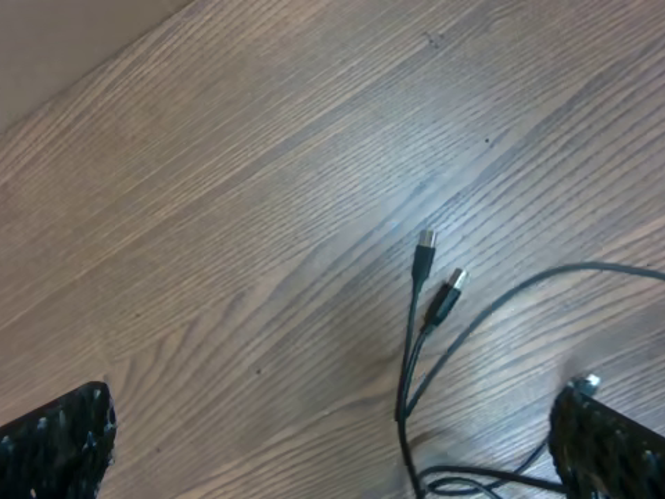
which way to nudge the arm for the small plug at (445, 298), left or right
right
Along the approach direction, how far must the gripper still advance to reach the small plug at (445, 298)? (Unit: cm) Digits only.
23.6
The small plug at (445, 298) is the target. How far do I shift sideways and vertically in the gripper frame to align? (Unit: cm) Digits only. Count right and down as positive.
[8.6, 12.1]
